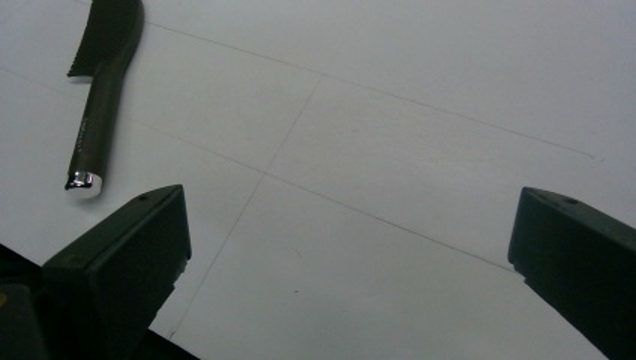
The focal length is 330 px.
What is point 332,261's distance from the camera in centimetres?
18.9

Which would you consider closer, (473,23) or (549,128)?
(549,128)

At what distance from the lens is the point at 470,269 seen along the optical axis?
7.19 inches

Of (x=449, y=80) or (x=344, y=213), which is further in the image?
(x=449, y=80)

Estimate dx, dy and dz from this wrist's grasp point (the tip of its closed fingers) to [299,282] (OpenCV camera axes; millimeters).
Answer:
(-19, 52, 73)

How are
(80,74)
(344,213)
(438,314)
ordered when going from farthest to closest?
(80,74)
(344,213)
(438,314)

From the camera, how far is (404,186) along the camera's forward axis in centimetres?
20.6

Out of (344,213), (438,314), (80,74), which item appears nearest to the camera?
(438,314)

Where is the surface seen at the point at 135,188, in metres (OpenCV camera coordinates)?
(-0.121, 0.006, 0.216)

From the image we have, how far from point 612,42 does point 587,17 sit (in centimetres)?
3.1

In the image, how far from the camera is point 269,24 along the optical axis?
27.9 cm

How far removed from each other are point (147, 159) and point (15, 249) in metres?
0.093

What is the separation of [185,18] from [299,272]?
0.246 metres

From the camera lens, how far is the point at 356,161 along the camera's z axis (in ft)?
0.709

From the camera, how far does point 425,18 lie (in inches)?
10.67

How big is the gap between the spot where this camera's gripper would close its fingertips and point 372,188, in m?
0.098

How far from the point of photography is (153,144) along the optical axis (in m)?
0.230

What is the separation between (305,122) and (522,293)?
6.61 inches

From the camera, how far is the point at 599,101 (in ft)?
0.738

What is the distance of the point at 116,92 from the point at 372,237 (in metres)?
0.214

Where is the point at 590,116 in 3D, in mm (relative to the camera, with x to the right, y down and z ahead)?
(185, -43, 220)

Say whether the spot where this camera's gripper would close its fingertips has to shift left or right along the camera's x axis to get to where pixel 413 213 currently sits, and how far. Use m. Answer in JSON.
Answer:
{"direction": "right", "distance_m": 0.049}

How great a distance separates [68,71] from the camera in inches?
10.52

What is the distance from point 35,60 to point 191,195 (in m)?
0.202

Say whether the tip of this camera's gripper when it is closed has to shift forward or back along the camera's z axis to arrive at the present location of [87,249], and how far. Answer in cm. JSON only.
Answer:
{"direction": "back", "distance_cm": 5.2}

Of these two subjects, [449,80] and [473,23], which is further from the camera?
[473,23]

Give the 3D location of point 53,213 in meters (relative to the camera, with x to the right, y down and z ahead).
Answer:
(-0.172, 0.022, 0.211)
